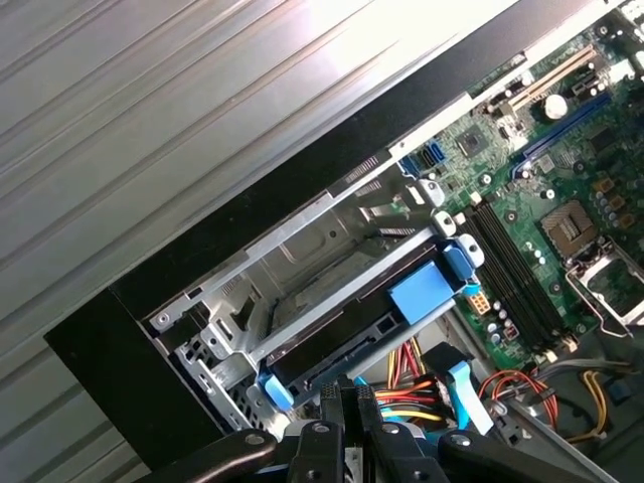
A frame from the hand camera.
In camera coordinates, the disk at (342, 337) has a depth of 19 centimeters.
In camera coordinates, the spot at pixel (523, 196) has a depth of 34 centimeters.
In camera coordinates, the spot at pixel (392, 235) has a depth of 29 centimeters.
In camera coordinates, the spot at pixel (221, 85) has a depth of 33 centimeters.
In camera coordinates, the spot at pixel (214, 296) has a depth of 20 centimeters.
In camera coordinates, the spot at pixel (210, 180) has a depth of 33 centimeters.
